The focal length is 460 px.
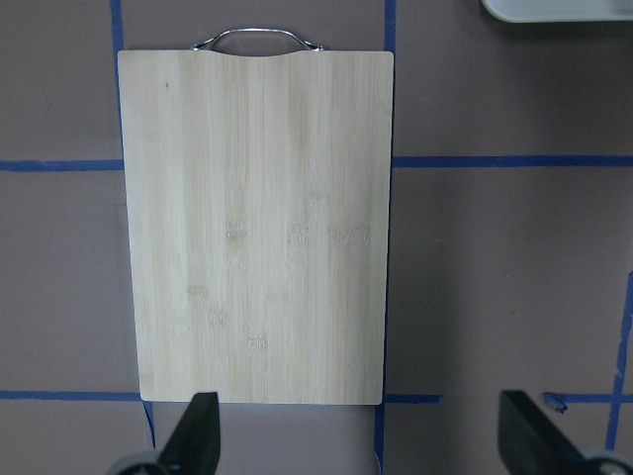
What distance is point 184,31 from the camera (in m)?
0.40

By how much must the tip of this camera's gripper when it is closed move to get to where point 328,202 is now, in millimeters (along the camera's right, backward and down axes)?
(-5, -257, -90)

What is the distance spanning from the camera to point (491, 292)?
0.44 m

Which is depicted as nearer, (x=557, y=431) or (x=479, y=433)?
(x=557, y=431)

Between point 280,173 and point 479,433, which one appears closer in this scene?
point 280,173

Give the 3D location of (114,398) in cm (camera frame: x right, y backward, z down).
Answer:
(-21.2, -46.9, 16.6)

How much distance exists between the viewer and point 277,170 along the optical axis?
412 millimetres

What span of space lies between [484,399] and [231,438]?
26.2 cm

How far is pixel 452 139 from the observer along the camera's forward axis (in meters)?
0.41

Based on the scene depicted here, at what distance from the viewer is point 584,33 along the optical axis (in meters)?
0.39

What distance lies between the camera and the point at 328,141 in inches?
16.02

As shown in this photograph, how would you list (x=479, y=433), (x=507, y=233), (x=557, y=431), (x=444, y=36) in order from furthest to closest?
(x=479, y=433) > (x=507, y=233) > (x=444, y=36) > (x=557, y=431)

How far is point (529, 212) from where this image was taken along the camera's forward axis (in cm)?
42.2

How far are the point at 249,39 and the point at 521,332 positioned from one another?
374 mm

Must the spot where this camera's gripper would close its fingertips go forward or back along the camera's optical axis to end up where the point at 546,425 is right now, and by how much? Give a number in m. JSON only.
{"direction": "back", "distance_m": 0.039}

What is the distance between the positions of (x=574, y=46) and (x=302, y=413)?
0.43 m

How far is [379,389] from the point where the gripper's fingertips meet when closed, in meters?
0.31

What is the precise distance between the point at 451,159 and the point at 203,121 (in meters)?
0.23

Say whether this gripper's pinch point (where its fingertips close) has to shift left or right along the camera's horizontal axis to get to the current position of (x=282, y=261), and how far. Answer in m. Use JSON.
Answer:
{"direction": "left", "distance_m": 0.048}

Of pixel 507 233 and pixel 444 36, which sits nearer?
pixel 444 36

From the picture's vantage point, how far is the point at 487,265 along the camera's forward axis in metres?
0.43

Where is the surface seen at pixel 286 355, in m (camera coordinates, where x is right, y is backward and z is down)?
(-0.034, -0.446, 0.116)

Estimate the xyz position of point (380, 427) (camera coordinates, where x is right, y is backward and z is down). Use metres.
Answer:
(0.061, -0.469, 0.195)

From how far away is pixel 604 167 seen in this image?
1.350 ft

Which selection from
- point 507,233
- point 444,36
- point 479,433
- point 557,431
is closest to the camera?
point 557,431

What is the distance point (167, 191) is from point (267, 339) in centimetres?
16.8
